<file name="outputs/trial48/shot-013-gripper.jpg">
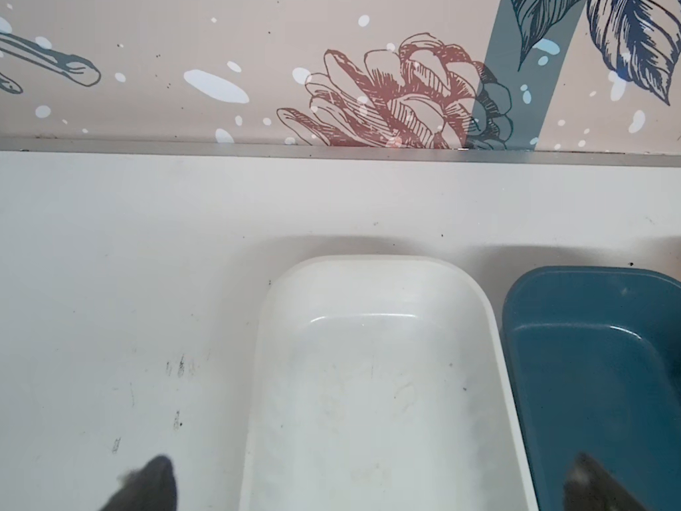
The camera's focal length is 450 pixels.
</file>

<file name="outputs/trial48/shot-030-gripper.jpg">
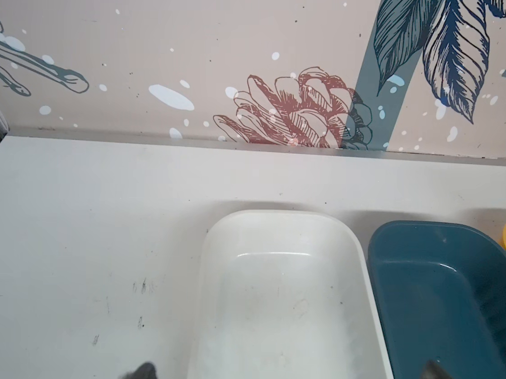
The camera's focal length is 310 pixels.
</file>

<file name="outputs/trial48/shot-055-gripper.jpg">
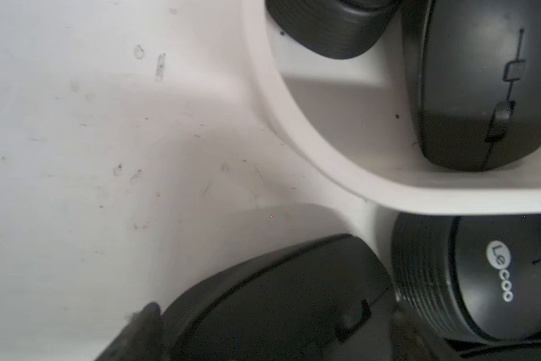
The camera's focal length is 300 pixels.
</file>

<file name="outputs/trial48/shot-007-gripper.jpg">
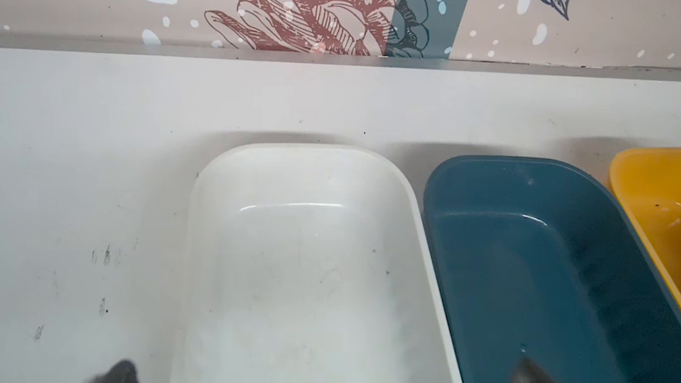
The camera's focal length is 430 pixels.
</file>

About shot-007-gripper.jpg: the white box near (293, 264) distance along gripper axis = 7.8 inches
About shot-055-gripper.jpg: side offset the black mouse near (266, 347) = left by 0.1 inches
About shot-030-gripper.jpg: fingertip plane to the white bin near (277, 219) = 9.2 inches
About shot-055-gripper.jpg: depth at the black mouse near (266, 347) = 3.8 inches
